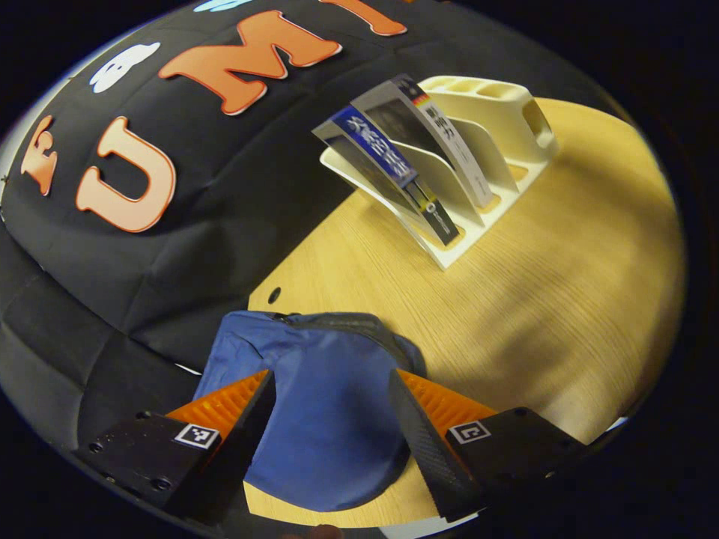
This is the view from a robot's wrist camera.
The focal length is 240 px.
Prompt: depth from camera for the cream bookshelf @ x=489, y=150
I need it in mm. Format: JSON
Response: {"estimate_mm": 260}

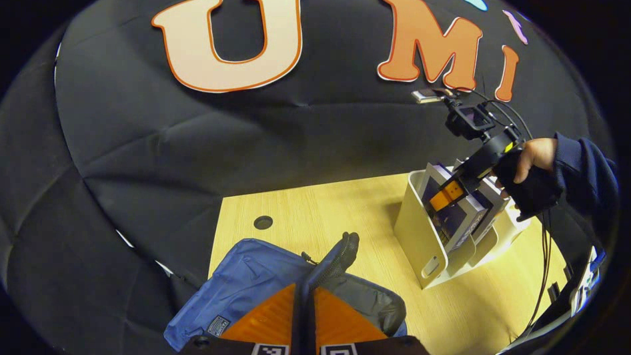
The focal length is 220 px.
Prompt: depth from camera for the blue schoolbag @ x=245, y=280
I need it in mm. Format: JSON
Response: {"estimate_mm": 331}

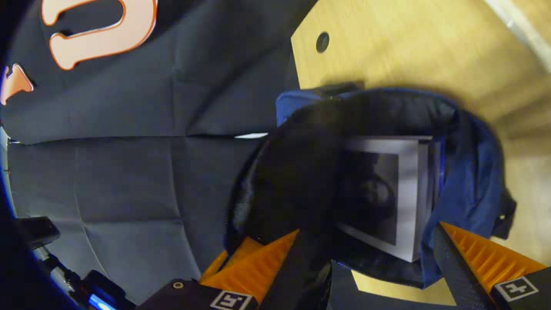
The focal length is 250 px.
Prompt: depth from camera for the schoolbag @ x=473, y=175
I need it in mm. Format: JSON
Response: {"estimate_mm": 192}

